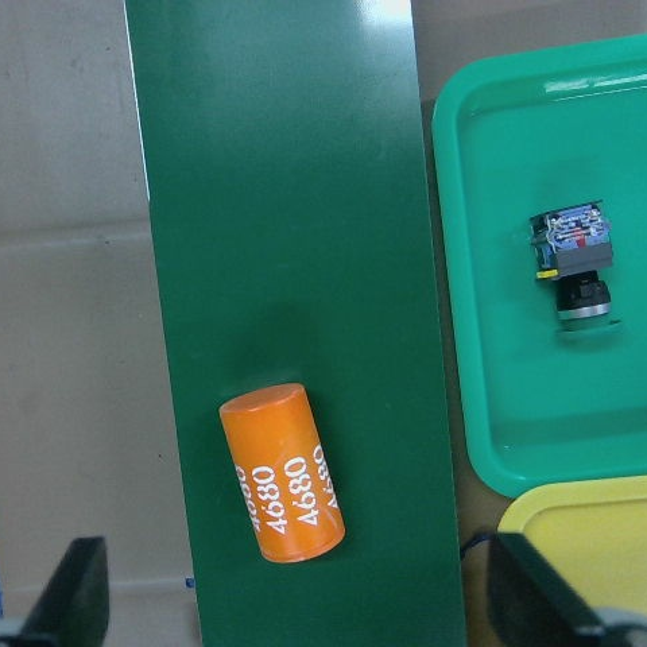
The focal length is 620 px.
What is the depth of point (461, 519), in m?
0.411
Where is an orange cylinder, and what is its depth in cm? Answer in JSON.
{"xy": [279, 461], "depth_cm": 31.0}
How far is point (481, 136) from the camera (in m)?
0.388
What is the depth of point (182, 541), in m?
0.423
